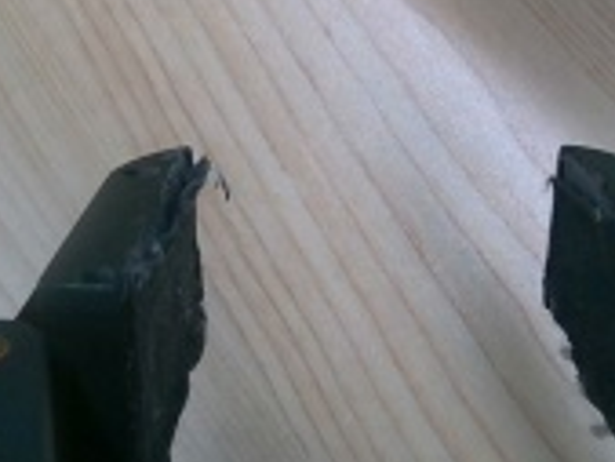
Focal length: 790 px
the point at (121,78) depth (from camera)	18 centimeters
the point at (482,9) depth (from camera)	16 centimeters
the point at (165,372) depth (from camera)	8 centimeters
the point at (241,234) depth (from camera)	16 centimeters
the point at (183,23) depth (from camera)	18 centimeters
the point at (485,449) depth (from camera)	14 centimeters
